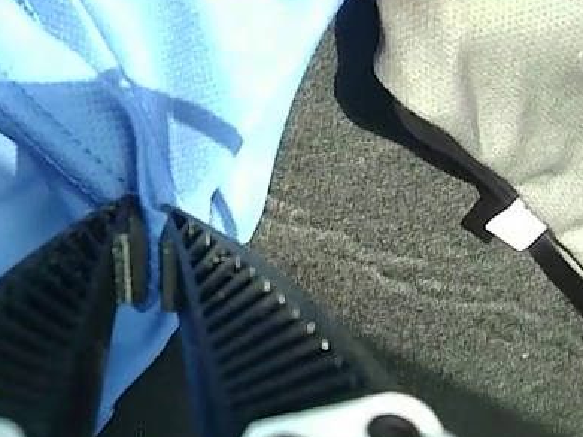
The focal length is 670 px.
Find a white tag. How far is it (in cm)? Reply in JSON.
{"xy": [518, 227], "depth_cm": 20.3}
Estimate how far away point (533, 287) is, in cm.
23.0
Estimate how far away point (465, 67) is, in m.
0.170
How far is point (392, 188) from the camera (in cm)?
21.5
